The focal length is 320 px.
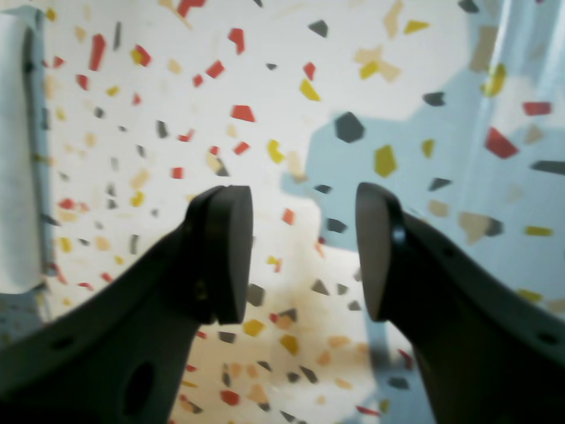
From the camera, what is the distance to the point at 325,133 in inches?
6.11

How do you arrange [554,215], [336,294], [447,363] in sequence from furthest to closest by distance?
[336,294], [554,215], [447,363]

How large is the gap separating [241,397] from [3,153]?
225mm

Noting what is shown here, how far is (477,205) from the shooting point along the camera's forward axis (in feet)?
0.451

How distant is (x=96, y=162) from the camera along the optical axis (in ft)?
0.676

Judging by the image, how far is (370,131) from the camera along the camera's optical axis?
0.148 metres

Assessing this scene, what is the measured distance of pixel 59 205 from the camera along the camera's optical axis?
0.738 feet

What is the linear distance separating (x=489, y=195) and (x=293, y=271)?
0.102 metres

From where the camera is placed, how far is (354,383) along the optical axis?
0.586 ft

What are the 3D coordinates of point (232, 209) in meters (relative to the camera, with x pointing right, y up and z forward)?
(-0.013, 0.001, 0.088)

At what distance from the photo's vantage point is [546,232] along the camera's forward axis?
0.130 meters

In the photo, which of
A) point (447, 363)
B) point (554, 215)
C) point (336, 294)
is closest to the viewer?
point (447, 363)

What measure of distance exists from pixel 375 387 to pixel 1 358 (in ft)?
0.566

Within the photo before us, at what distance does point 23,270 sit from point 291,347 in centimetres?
20.5

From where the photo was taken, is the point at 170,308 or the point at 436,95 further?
the point at 436,95

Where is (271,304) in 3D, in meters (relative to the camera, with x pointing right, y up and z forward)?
(-0.006, -0.053, 0.187)

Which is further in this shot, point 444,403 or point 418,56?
point 418,56

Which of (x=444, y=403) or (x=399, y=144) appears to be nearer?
(x=444, y=403)

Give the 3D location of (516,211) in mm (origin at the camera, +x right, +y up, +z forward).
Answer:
(100, 0, 132)

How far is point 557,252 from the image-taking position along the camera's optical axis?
13.0cm

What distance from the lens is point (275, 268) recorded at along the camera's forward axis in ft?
0.593

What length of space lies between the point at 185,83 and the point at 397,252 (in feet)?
0.481

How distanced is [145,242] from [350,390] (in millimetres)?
151
